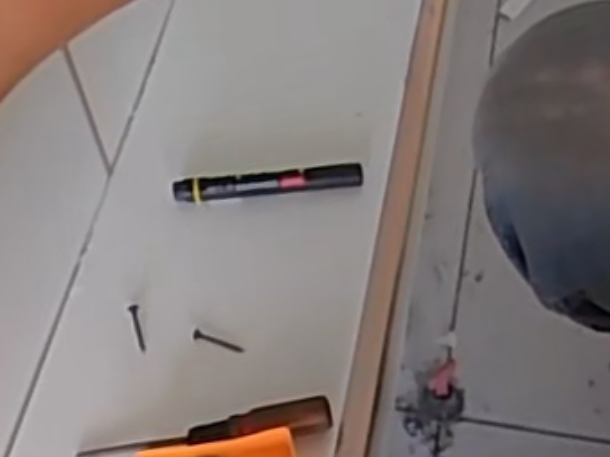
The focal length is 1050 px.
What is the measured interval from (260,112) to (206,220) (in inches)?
3.91

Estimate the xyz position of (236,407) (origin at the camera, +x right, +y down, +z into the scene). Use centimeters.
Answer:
(-4.3, 11.2, 65.4)

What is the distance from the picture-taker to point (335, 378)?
660 mm

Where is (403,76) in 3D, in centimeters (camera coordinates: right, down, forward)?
(7.3, -11.3, 79.2)

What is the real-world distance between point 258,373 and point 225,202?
5.02 inches

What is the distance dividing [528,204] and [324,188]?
200 mm

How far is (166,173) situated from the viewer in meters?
0.735

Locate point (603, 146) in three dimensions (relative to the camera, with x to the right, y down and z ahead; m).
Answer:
(0.143, -0.039, 0.518)

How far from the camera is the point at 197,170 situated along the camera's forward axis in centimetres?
73.9

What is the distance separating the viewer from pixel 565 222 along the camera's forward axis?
1.744 ft

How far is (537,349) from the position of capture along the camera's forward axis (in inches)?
33.88

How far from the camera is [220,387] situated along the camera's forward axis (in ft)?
2.166

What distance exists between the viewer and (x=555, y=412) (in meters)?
0.833

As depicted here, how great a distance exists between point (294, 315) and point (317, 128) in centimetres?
15.3

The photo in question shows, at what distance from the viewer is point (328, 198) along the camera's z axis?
2.376 feet

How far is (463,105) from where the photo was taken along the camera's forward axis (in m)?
1.017

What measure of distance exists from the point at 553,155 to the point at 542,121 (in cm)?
1.8
